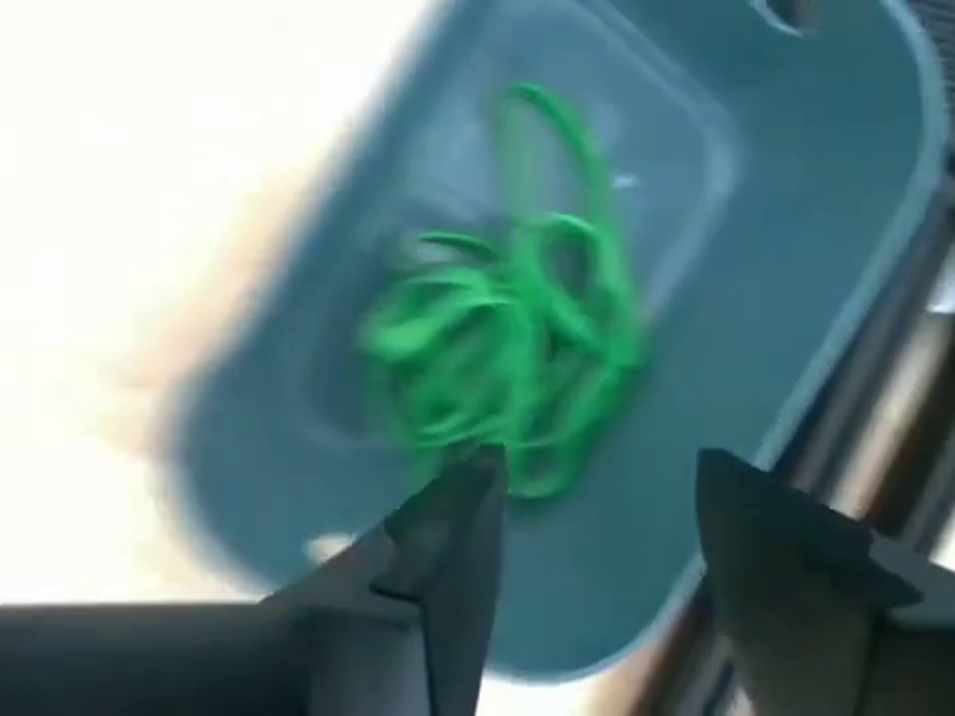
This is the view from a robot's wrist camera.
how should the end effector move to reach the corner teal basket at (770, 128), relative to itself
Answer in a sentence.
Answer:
To land the fingertips on the corner teal basket, translate the gripper 1.9 inches to the right, 2.1 inches up and 3.2 inches forward.
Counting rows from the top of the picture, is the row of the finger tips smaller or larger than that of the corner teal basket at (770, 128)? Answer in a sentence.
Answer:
The row number is larger for the finger tips.
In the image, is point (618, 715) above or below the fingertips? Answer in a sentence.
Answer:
In the image, point (618, 715) is below the fingertips.
